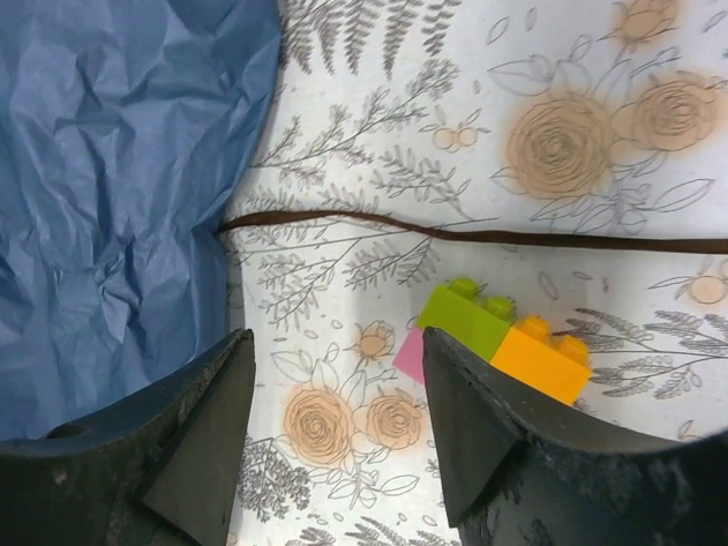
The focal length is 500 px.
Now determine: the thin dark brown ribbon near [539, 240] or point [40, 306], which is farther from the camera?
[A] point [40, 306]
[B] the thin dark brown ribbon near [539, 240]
[A] point [40, 306]
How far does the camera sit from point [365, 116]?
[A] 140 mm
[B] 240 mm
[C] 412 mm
[B] 240 mm
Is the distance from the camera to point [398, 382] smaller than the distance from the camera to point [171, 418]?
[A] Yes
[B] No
[B] No
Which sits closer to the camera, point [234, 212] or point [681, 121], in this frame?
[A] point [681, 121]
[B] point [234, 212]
[A] point [681, 121]
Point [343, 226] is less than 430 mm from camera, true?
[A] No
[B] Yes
[B] Yes
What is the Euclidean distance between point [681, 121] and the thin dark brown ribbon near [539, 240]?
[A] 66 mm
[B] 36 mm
[A] 66 mm
